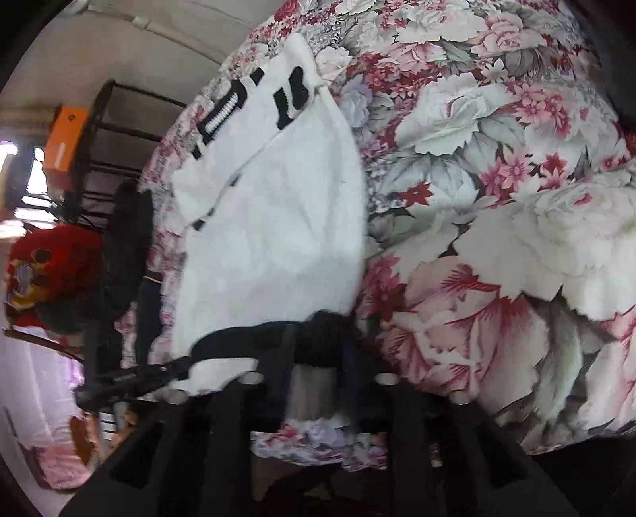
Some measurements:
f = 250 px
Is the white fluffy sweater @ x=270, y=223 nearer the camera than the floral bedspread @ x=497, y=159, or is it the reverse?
The floral bedspread.

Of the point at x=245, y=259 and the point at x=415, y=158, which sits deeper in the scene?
The point at x=245, y=259.

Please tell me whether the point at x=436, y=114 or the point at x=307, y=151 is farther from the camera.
The point at x=307, y=151.

